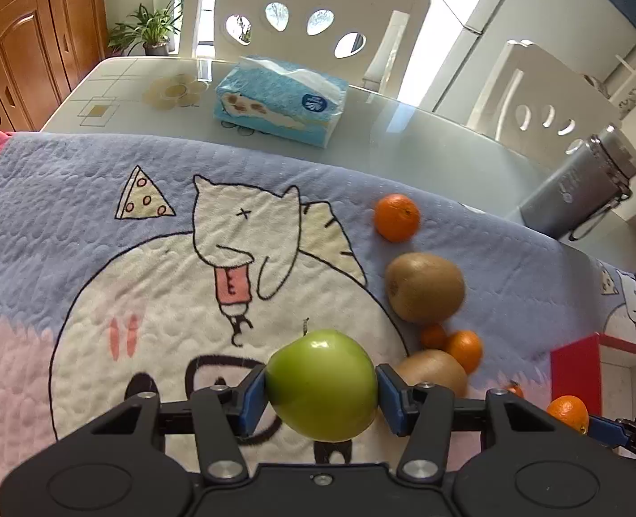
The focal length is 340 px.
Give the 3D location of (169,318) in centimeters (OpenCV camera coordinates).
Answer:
(-10.8, 4.1, 22.1)

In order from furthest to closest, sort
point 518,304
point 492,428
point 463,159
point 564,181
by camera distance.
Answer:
point 463,159 > point 564,181 > point 518,304 > point 492,428

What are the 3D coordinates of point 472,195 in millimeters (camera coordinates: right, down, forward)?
(197, -84, 392)

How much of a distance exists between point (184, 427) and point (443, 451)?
0.076 m

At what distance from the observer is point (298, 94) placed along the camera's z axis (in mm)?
321

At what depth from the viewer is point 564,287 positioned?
0.324 meters

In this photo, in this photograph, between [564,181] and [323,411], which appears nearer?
[323,411]

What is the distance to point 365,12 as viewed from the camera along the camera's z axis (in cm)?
41.1

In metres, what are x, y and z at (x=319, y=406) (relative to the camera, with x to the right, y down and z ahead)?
(0.000, 0.055, 0.117)

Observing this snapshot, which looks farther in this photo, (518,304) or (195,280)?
(518,304)

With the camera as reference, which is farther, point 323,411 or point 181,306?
point 181,306

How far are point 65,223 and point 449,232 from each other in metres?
0.357

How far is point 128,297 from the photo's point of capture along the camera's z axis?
0.220 metres

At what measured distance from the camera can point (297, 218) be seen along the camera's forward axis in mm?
280

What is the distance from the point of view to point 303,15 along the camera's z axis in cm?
41.5

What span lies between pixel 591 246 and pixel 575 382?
12.73 inches

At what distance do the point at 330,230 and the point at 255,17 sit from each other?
39.0 centimetres

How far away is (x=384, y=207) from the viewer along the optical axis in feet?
0.919

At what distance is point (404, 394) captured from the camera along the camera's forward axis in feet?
0.345

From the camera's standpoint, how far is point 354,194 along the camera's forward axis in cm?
30.1

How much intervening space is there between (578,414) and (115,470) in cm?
24.5

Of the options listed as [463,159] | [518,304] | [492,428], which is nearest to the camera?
[492,428]

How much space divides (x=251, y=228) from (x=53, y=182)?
0.207 m
